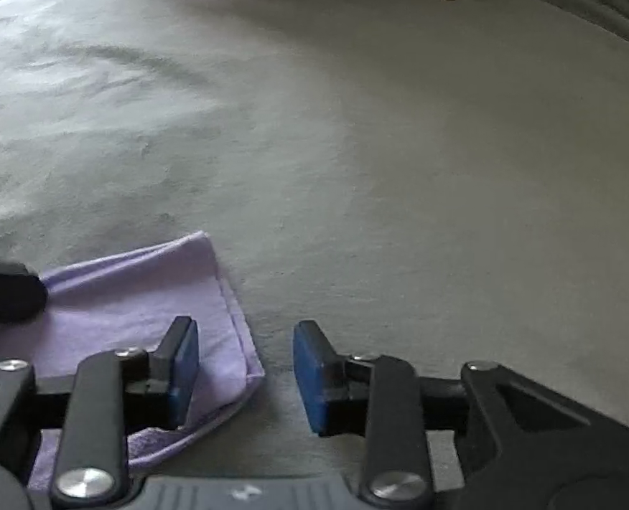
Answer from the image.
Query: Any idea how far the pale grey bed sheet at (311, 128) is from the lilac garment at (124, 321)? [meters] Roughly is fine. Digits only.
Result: 0.14
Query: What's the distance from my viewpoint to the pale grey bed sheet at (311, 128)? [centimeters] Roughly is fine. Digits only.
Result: 26
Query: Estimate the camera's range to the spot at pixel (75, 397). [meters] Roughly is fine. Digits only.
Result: 0.08
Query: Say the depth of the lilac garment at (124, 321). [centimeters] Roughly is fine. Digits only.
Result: 17
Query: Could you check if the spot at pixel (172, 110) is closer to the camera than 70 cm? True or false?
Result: True
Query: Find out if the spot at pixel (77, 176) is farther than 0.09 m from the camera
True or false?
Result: True
